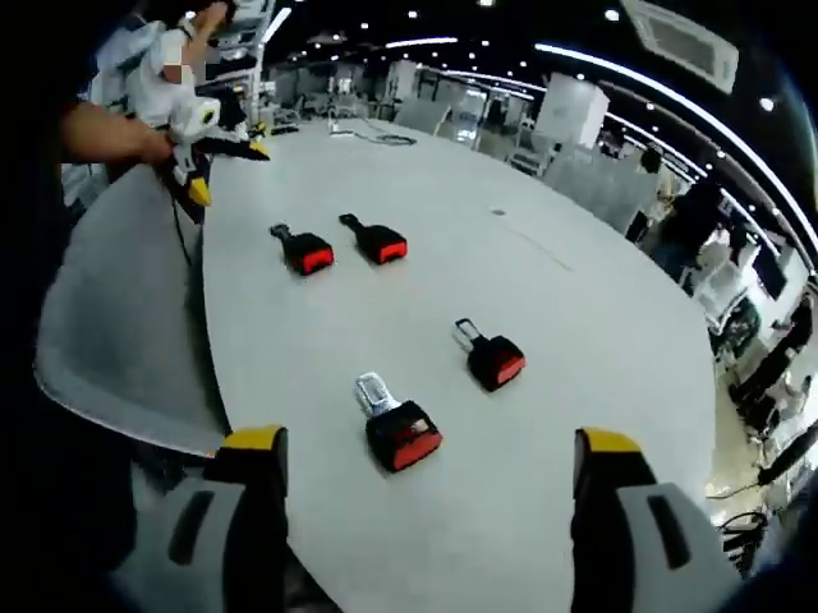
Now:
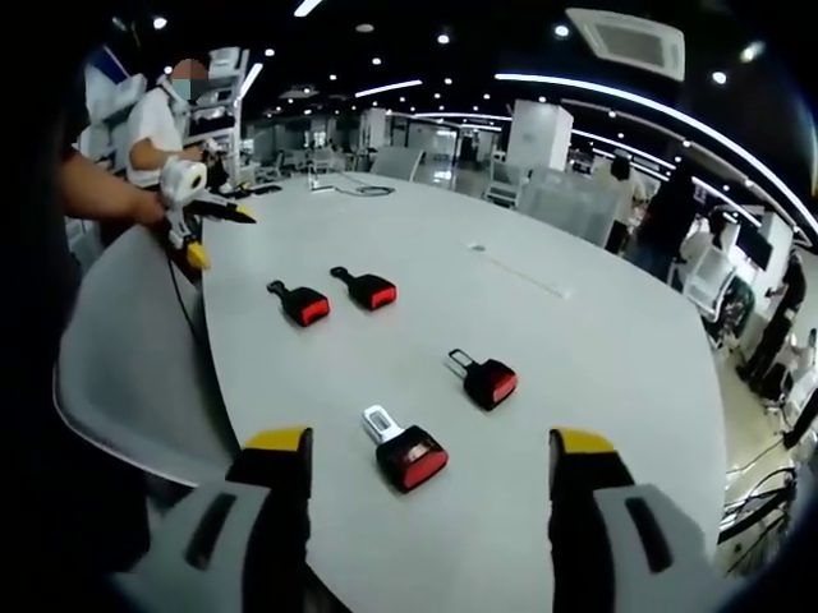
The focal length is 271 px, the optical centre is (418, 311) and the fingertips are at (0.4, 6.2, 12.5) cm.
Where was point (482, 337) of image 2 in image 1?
[491, 308]
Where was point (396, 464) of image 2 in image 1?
[387, 441]
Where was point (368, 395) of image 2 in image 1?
[365, 358]
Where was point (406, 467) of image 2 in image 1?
[397, 446]
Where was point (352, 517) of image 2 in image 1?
[337, 495]
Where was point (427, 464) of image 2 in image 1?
[419, 445]
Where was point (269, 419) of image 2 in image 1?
[257, 377]
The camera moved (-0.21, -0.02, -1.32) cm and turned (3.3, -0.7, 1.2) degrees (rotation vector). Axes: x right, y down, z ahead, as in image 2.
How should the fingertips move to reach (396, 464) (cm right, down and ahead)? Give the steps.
In image 1: (387, 441)
Lens distortion: too large to triangulate
Estimated depth ≈ 19.2 cm
Right of the camera ≈ -1.7 cm
Down from the camera ≈ 12.2 cm
From the fingertips = (right, down, depth) - fingertips = (-1.7, 12.2, 19.2) - (0.4, 6.2, 12.5) = (-2.1, 6.0, 6.7) cm
If I closed now, would that point be between the fingertips? no
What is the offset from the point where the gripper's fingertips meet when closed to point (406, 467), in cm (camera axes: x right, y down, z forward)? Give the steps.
In image 1: (397, 446)
Lens distortion: too large to triangulate
Estimated depth ≈ 18.9 cm
Right of the camera ≈ -0.9 cm
Down from the camera ≈ 12.4 cm
From the fingertips = (right, down, depth) - fingertips = (-0.9, 12.4, 18.9) - (0.4, 6.2, 12.5) = (-1.3, 6.2, 6.4) cm
If I closed now, would that point be between the fingertips? no
